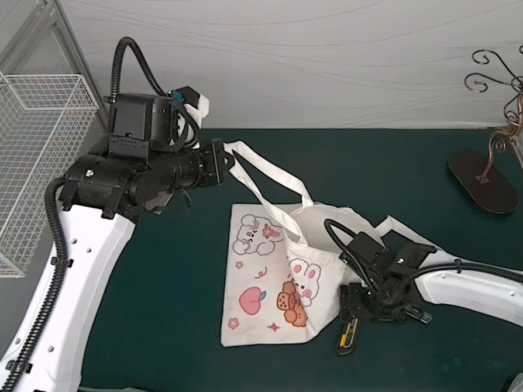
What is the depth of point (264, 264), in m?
0.961
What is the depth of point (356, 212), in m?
0.916
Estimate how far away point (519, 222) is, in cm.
105.8
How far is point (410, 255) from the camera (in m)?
0.647
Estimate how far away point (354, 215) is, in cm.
92.0
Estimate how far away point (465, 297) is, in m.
0.553
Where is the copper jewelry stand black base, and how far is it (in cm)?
(470, 170), 111.1 cm
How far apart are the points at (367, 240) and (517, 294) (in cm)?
25.5
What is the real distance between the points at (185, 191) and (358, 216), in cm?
43.2
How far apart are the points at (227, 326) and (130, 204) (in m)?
0.498
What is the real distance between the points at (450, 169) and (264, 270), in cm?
55.9
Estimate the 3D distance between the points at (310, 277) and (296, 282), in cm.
2.8
